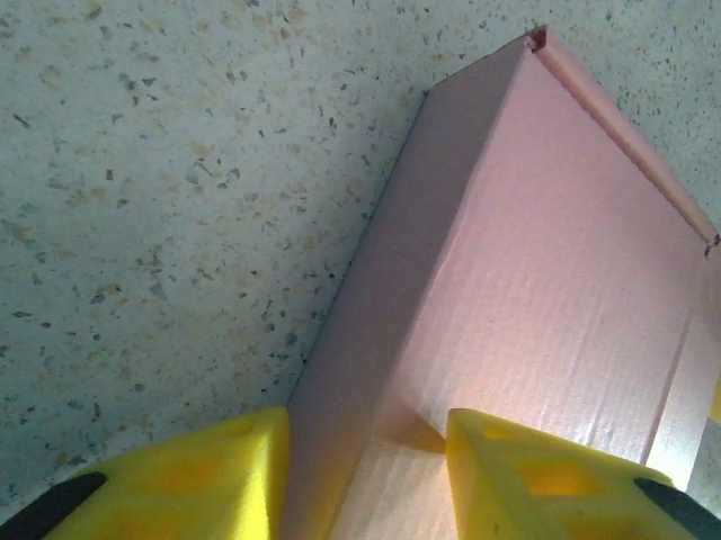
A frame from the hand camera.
I'm trying to tell which is farther from the camera, the surface at column 224, row 437 or the surface at column 424, row 79.
Options: the surface at column 224, row 437 | the surface at column 424, row 79
Answer:
the surface at column 424, row 79
What's the spatial distance between the surface at column 30, row 343 and the surface at column 224, row 437?
Options: 3 centimeters | 5 centimeters
Answer:
5 centimeters
What's the distance from my viewpoint to the surface at column 37, row 458?
Options: 9 centimeters | 5 centimeters
Answer:
9 centimeters
depth from camera for the surface at column 299, row 102
Options: 41 centimeters | 22 centimeters | 77 centimeters | 11 centimeters
Answer:
11 centimeters
Now find how far the surface at column 37, row 458 is from the surface at column 299, row 102.
Options: 10 centimeters | 21 centimeters | 44 centimeters | 5 centimeters
Answer:
10 centimeters
